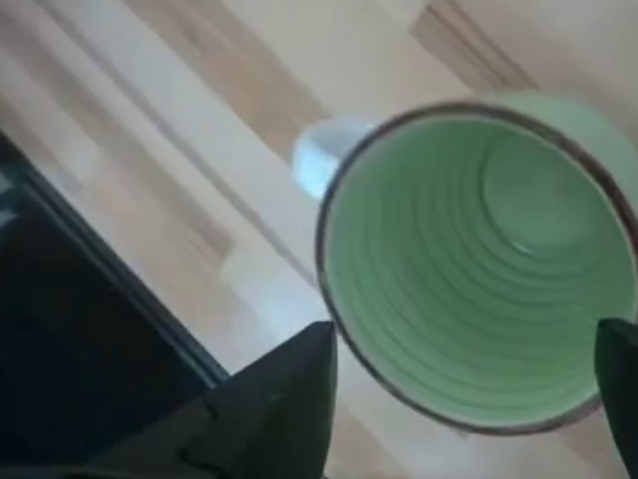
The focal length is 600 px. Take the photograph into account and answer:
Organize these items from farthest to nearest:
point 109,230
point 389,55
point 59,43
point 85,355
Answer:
1. point 85,355
2. point 109,230
3. point 59,43
4. point 389,55

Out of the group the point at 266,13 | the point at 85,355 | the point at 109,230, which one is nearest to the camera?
the point at 266,13

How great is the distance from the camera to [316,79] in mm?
274

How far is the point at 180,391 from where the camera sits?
0.395 m

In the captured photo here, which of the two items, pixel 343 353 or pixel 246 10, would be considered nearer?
pixel 246 10

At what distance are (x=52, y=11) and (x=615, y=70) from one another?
306 mm

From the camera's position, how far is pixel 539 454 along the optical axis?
0.272 metres

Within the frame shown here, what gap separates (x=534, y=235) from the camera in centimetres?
19.7

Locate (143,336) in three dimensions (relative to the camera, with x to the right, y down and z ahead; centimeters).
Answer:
(-11.0, 6.2, 40.3)

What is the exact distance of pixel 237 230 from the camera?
0.334 metres

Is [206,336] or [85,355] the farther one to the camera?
[85,355]

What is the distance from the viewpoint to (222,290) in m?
0.357

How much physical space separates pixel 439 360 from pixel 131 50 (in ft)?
0.831

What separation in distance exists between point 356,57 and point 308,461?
0.672ft

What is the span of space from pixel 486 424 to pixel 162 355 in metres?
0.285

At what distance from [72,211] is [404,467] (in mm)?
263

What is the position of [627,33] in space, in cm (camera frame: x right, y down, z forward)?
(10.8, -7.3, 19.5)

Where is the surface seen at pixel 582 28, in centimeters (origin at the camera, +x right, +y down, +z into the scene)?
(9.5, -7.6, 20.3)

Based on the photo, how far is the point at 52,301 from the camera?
1.413 feet

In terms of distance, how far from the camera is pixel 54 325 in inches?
17.01

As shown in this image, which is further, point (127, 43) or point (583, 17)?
point (127, 43)

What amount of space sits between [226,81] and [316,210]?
0.077m

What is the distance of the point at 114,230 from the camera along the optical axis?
393 millimetres
